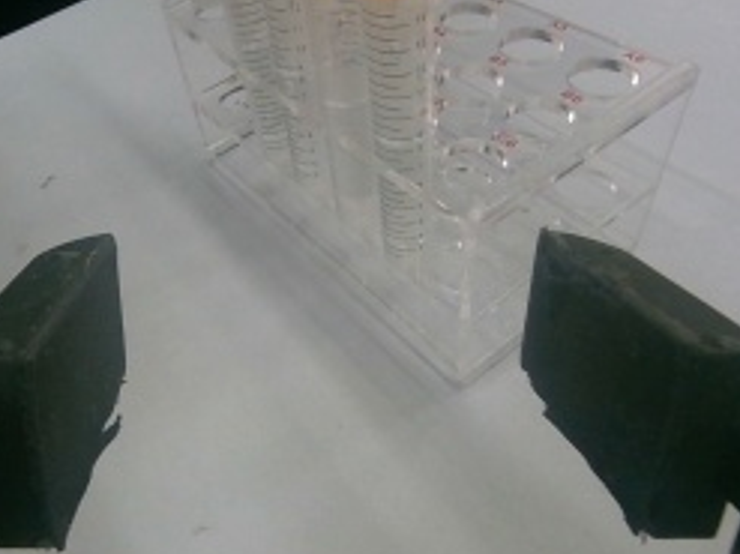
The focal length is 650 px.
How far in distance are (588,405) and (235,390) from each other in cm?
13.7

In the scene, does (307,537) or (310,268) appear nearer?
(307,537)

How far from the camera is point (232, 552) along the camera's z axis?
17.4 centimetres

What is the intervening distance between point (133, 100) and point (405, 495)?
23.6cm

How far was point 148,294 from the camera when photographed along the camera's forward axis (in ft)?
0.767

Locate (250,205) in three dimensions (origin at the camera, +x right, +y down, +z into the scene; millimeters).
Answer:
(-49, -29, 260)

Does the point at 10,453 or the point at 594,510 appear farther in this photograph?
the point at 594,510

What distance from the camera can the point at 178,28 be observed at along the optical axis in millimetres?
223

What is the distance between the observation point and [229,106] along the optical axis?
0.823ft

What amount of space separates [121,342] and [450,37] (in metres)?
0.145

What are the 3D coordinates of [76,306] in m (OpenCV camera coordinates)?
(-0.038, 0.004, 0.079)

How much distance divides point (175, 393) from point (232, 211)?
8.4 centimetres

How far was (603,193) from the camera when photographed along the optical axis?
24.8cm

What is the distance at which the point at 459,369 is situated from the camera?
0.201m

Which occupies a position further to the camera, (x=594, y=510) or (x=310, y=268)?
(x=310, y=268)

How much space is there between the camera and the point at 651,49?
0.305m

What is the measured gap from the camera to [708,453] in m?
0.079

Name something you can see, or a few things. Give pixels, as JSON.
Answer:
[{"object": "clear rack", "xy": [480, 271]}]
